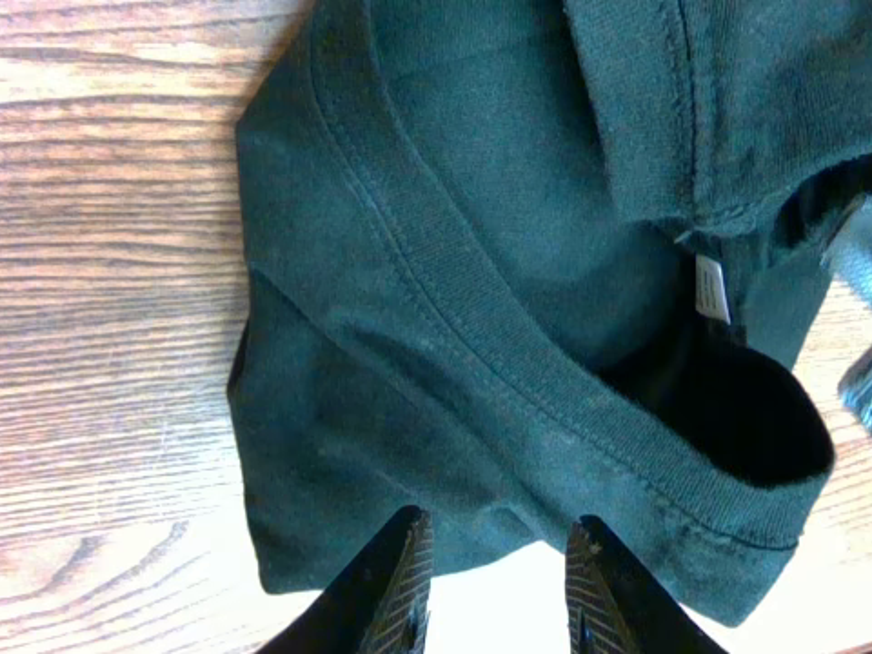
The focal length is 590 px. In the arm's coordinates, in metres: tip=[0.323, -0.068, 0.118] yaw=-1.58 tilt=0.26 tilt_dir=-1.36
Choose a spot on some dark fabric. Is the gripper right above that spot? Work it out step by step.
Dark fabric: pixel (487, 378)
Where the gripper would land: (433, 355)
Offset right in the image ≈ 0.013 m
Offset up in the image ≈ -0.005 m
Image right, in the arm's axes = (cos(yaw), sin(yaw)) = (cos(-1.58), sin(-1.58)) = (-0.009, -1.000)
Image up, in the arm's axes = (-sin(yaw), cos(yaw)) = (1.000, -0.009)
Move = offset right * image right + offset up * image up = 0.013 * (-0.009, -1.000) + (-0.005) * (1.000, -0.009) = (-0.005, -0.013) m
New position = tip + move = (0.323, -0.068) + (-0.005, -0.013) = (0.318, -0.081) m
Length of the move = sqrt((-0.005)^2 + (-0.013)^2) = 0.014 m
Lined up (within 0.02 m)? 0.014 < 0.02, so yes
